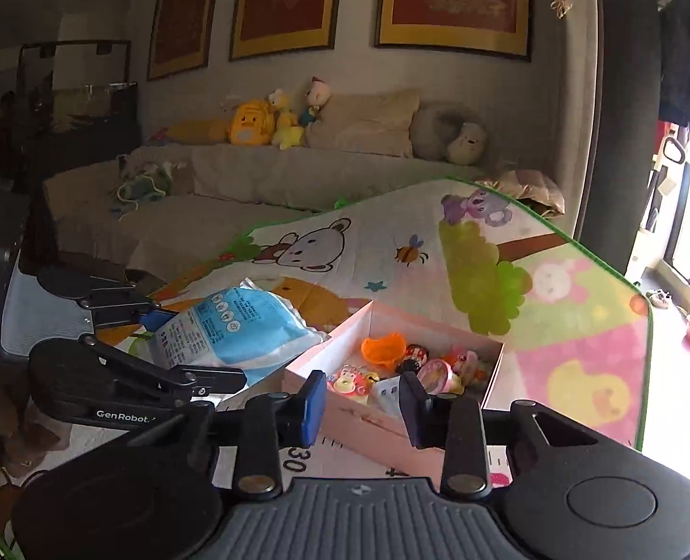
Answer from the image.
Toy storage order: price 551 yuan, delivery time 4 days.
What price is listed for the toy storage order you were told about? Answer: 551 yuan
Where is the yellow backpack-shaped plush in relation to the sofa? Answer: The yellow backpack-shaped plush is on top of the sofa's backrest.
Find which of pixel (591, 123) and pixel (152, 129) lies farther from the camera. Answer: Pixel (152, 129)
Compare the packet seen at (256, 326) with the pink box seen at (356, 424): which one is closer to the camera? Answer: The packet
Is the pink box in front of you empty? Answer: No, there are several small items inside it.
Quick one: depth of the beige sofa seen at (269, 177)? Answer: 1.591 m
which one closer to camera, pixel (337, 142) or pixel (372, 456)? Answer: Pixel (372, 456)
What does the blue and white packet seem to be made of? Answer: Thin, flexible plastic
